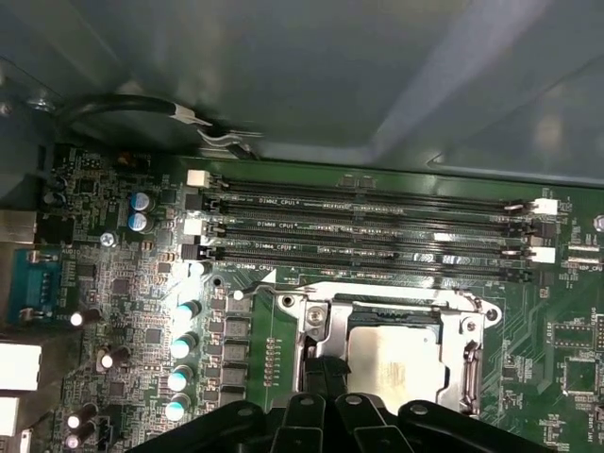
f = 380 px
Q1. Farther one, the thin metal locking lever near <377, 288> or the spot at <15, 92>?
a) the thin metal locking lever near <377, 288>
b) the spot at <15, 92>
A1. a

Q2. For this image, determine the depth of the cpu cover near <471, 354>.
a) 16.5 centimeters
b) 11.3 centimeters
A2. a

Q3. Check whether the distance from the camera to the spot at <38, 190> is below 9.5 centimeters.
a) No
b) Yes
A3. a

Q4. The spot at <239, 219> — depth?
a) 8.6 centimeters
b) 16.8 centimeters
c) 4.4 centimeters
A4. b

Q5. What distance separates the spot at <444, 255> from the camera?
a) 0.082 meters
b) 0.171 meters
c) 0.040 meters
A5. b

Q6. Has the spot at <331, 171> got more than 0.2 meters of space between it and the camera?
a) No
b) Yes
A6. a

